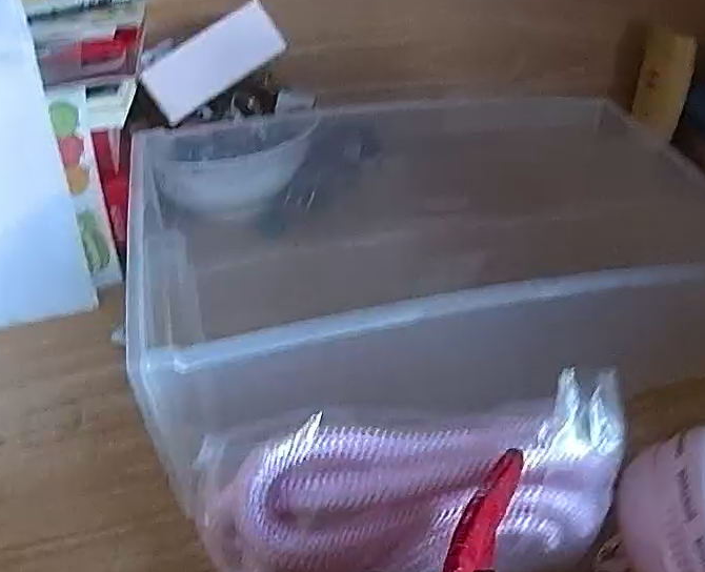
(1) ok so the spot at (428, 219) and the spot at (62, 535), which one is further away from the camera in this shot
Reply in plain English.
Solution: As for the spot at (428, 219) and the spot at (62, 535), the farther away is the spot at (428, 219).
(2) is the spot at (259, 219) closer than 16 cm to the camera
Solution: no
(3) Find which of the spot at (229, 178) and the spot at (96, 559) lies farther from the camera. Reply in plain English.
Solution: Between the spot at (229, 178) and the spot at (96, 559), the greater distance from the camera belongs to the spot at (229, 178).
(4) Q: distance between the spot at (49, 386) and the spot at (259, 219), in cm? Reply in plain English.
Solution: A string stretched from the spot at (49, 386) to the spot at (259, 219) would measure 13.1 cm.
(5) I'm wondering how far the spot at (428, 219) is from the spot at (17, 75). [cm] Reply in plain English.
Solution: Taking depth into account, the spot at (17, 75) and the spot at (428, 219) are 21.9 cm apart.
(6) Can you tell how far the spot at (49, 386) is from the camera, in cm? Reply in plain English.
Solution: The spot at (49, 386) lies at roughly 28.1 cm from the camera.
